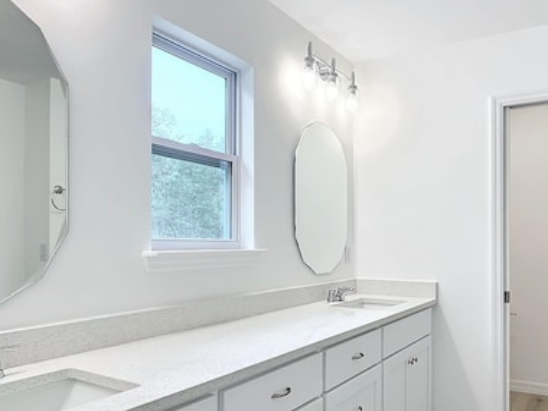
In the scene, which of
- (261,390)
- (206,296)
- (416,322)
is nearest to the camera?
(261,390)

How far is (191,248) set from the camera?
6.65ft

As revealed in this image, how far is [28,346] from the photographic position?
4.63 ft

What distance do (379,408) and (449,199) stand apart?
1305mm

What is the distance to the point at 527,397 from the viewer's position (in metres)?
3.33

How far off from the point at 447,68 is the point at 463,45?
15cm

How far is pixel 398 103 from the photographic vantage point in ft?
9.68

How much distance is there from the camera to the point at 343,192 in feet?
9.74

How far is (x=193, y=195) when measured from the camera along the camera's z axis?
6.94ft

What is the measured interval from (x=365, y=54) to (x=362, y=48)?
0.30 feet

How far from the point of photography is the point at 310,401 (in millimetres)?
1583

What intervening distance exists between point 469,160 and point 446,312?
908 millimetres

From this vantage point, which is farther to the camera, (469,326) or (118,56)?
(469,326)

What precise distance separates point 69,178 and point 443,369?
2227mm

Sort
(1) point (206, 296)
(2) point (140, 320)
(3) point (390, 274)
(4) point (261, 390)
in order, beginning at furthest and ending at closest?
1. (3) point (390, 274)
2. (1) point (206, 296)
3. (2) point (140, 320)
4. (4) point (261, 390)

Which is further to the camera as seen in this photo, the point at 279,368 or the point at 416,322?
the point at 416,322

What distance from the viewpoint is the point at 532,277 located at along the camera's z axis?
350cm

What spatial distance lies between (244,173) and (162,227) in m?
0.53

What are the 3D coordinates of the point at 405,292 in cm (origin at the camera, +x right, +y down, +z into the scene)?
(82, 53, 279)

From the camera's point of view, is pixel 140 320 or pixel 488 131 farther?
pixel 488 131

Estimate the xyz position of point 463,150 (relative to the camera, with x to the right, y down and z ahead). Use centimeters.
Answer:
(112, -32, 267)

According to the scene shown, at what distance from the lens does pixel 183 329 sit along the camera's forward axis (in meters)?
1.85

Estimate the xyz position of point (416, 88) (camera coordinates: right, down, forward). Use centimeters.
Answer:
(89, -72, 289)
